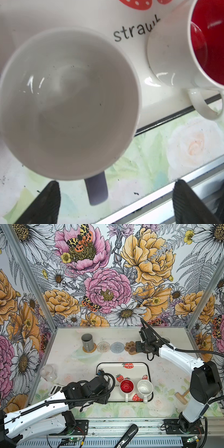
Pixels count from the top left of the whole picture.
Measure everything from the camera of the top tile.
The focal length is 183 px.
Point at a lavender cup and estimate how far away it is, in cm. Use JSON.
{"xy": [67, 103], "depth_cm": 19.3}
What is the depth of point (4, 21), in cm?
17.7
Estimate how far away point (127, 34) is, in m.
0.209
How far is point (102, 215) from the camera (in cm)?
20.9
